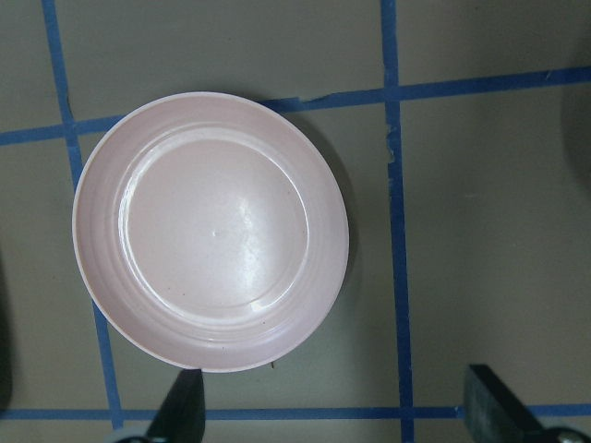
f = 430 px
Q1. Hey, is the pink plate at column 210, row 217 within 30 centimetres of your fingertips right now? True or false?
A1. True

